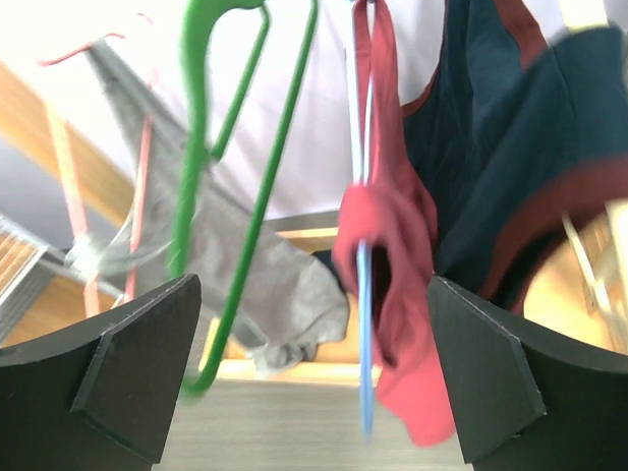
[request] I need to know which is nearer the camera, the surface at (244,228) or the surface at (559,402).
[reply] surface at (559,402)
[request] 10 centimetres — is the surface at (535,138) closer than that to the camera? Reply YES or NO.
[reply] NO
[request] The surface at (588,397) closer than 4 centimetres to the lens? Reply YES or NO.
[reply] NO
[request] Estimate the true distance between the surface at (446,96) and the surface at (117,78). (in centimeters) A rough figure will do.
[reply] 33
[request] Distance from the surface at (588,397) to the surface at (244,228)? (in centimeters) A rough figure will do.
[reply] 46
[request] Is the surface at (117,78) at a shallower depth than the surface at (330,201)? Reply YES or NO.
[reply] YES
